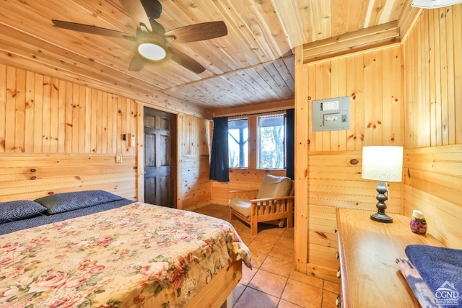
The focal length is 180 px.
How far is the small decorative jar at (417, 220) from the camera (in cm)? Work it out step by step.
Opposite edges: (418, 210), (418, 234)
Actual size ≈ 13.7 cm
Apparent size = 234 − 210 = 24 px
Distance from the camera = focal length × actual size / apparent size = 180 × 13.7 / 24 = 102.8 cm
